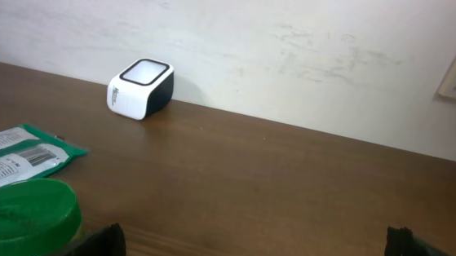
What's the camera's distance to the green lid near (34, 213)?
(A) 19.3 centimeters
(B) 39.9 centimeters
-> (A) 19.3 centimeters
what sideways move puts the gripper in line with the green lid near (34, 213)?
(A) 15.7 centimeters left
(B) 15.7 centimeters right
-> (A) 15.7 centimeters left
